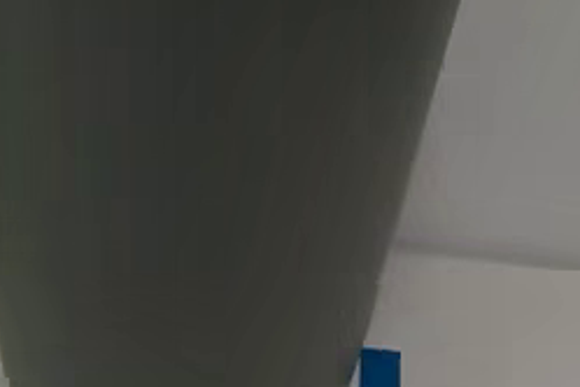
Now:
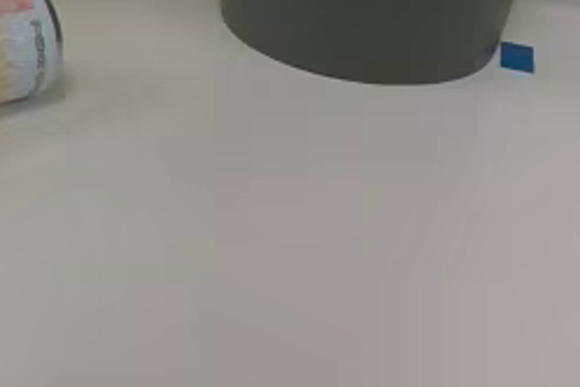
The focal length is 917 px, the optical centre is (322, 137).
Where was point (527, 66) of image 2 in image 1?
out of view
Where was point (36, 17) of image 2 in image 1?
out of view
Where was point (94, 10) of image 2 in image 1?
out of view
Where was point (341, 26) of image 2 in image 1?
out of view
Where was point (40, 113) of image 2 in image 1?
out of view
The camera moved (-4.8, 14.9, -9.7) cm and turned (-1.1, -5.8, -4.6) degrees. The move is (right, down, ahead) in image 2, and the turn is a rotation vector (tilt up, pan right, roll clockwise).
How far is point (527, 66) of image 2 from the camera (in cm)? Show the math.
In image 1: out of view, so can't triangulate
Depth by eye ~ 50.5 cm
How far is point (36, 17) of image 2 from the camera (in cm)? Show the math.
In image 1: out of view, so can't triangulate
Depth by eye ~ 36.5 cm
